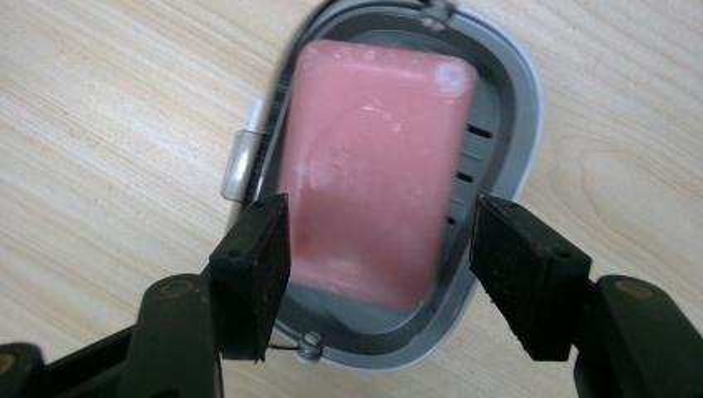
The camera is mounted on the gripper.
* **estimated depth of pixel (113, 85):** 6.7 in
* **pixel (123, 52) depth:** 6.6 in
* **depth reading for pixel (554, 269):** 2.7 in
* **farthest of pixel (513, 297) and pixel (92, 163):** pixel (92, 163)
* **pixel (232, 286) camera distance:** 2.7 in
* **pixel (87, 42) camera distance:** 6.6 in
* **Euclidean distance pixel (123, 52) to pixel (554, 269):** 7.6 in
